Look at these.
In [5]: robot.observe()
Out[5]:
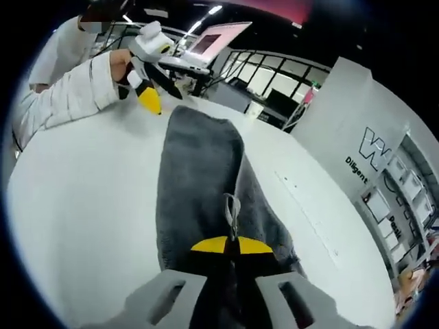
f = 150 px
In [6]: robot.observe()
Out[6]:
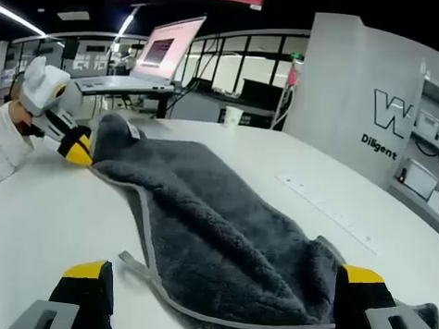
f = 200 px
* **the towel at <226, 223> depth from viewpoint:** 19.5 centimetres
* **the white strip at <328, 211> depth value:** 35.5 centimetres
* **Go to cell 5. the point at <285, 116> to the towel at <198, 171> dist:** 273.0 centimetres
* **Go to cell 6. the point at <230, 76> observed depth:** 453.7 centimetres
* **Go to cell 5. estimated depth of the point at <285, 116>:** 246.3 centimetres
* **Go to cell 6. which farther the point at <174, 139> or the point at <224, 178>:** The point at <174, 139>
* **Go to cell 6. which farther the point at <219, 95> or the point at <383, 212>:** The point at <219, 95>
